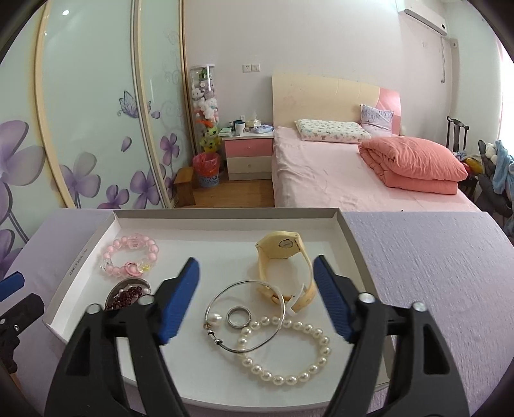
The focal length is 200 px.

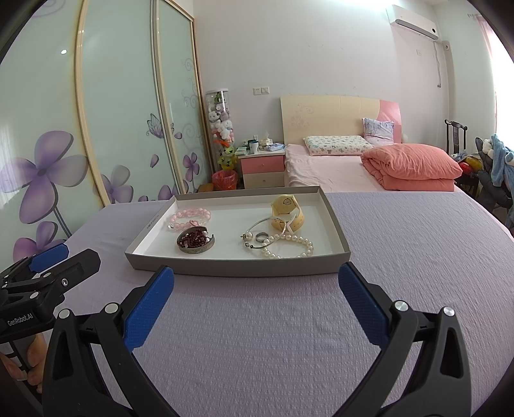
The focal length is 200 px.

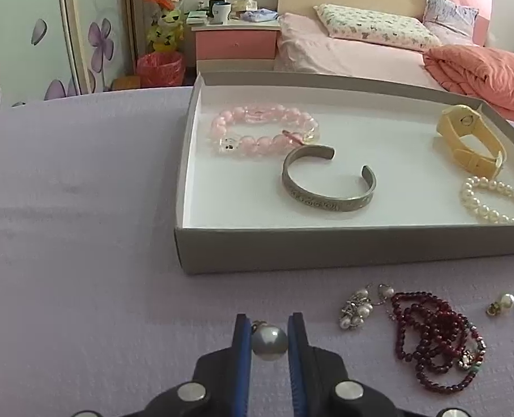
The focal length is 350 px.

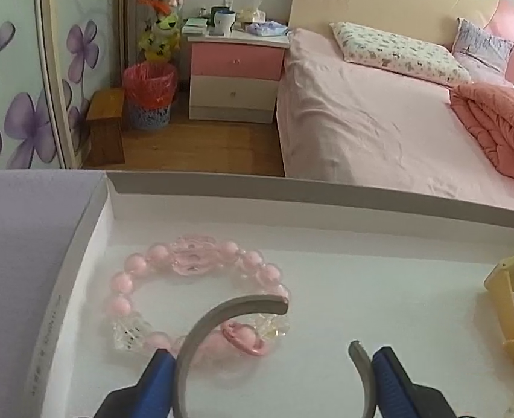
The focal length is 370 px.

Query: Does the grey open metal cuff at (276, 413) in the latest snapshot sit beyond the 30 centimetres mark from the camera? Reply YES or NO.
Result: NO
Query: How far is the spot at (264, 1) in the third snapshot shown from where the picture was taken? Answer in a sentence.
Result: The spot at (264, 1) in the third snapshot shown lies at roughly 185.8 centimetres from the camera.
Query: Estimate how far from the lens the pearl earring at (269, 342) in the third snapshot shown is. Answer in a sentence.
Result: The depth of the pearl earring at (269, 342) in the third snapshot shown is 11.5 centimetres.
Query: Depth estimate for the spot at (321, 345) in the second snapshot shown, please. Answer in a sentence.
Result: Measured from the camera, the spot at (321, 345) in the second snapshot shown is 15.3 centimetres away.
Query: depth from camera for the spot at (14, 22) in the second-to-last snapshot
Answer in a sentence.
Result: The photo places the spot at (14, 22) in the second-to-last snapshot at a depth of 74.6 centimetres.
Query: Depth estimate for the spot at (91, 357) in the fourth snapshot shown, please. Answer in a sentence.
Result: The range from the camera to the spot at (91, 357) in the fourth snapshot shown is 14.5 centimetres.
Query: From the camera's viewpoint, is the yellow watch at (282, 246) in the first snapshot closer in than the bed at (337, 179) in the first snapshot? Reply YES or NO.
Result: YES
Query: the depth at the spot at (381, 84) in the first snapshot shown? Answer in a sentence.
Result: From where the picture was taken, the spot at (381, 84) in the first snapshot shown is about 153.7 centimetres away.
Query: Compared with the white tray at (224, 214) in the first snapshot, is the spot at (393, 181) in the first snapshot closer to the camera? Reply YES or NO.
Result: NO
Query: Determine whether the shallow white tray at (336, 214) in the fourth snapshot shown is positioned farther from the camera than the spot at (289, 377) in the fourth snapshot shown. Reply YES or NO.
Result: YES
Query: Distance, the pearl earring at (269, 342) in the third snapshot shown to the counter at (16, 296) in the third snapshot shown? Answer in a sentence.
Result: The pearl earring at (269, 342) in the third snapshot shown and the counter at (16, 296) in the third snapshot shown sit about 15.6 centimetres from each other.
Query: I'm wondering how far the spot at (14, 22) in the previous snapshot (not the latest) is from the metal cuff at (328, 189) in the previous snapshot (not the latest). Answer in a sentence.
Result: The actual distance between the metal cuff at (328, 189) in the previous snapshot (not the latest) and the spot at (14, 22) in the previous snapshot (not the latest) is close to 108.7 centimetres.
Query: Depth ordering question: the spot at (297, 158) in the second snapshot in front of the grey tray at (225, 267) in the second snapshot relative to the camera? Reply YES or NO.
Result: NO
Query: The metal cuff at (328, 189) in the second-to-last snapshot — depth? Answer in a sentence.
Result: The camera sees the metal cuff at (328, 189) in the second-to-last snapshot at a depth of 24.1 centimetres.
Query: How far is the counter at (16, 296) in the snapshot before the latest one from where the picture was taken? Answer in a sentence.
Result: The estimated depth of the counter at (16, 296) in the snapshot before the latest one from the camera is 16.5 centimetres.
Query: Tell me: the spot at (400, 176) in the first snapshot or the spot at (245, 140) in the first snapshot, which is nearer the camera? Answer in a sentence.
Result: Of the spot at (400, 176) in the first snapshot and the spot at (245, 140) in the first snapshot, the shallower in depth is the spot at (400, 176) in the first snapshot.
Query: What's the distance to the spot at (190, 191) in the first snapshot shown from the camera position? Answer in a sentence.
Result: The z-distance from the camera to the spot at (190, 191) in the first snapshot shown is 159.0 centimetres.
